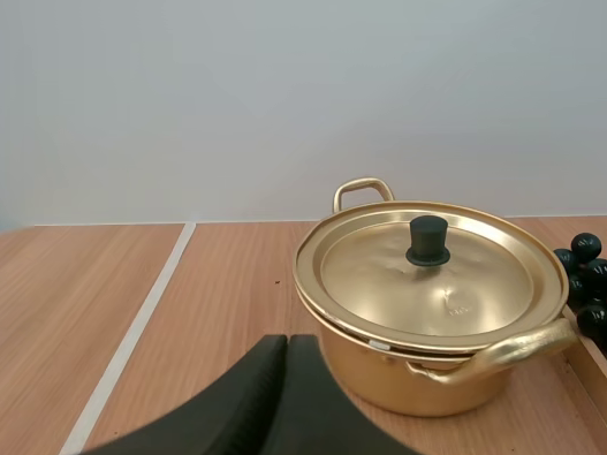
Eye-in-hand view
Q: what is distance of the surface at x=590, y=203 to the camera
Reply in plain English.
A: Along the camera's viewing axis, the surface at x=590, y=203 is 47.3 cm out.
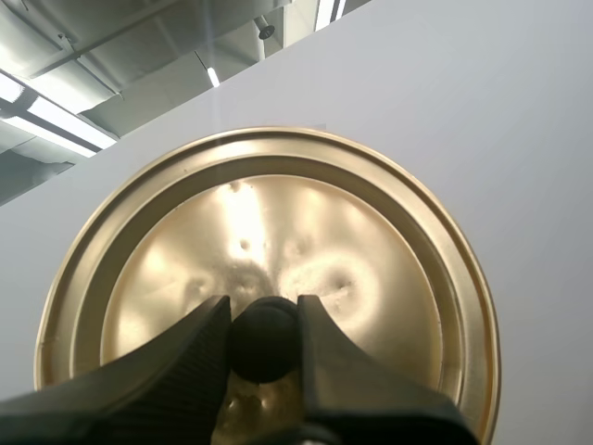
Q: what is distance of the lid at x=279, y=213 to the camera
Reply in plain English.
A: Along the camera's viewing axis, the lid at x=279, y=213 is 15.0 cm out.
